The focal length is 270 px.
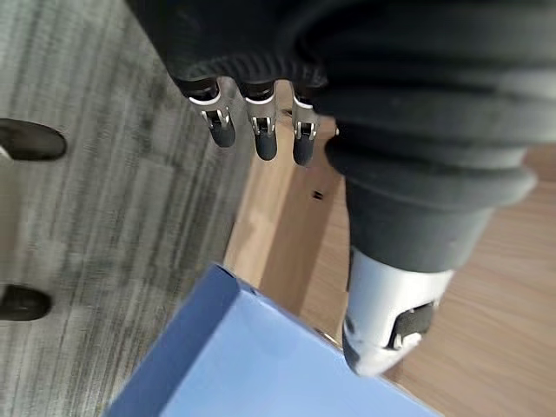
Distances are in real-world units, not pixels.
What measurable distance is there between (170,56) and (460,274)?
76.5 cm

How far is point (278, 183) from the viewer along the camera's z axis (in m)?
0.820

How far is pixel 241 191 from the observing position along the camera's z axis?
0.798 meters

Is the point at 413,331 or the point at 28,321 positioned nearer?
the point at 413,331

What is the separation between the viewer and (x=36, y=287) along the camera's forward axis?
55.1 cm

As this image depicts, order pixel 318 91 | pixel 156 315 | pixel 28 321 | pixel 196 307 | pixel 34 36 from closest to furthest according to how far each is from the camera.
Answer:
pixel 318 91, pixel 196 307, pixel 34 36, pixel 28 321, pixel 156 315

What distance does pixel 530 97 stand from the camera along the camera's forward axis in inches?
1.77

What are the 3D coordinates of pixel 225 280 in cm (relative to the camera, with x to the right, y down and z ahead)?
(-2.8, 2.7, 12.7)

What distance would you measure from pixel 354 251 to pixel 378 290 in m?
0.011

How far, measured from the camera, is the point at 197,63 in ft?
0.256

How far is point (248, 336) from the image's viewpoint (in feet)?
0.400

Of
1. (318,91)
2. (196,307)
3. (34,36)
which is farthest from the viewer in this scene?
(34,36)

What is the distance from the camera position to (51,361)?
595 millimetres

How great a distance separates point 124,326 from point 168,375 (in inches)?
27.37

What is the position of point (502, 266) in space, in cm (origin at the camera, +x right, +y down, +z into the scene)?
(48.5, 9.6, 61.2)

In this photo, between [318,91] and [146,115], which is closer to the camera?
[318,91]

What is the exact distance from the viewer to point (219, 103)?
5.71 inches

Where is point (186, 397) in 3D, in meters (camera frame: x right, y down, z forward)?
(-0.041, 0.073, 0.114)

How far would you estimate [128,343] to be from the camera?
2.296ft

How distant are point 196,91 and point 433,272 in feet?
0.399

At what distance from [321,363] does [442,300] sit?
66.8 cm

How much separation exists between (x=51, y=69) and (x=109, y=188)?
23.3 centimetres

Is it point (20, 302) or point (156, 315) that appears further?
point (156, 315)
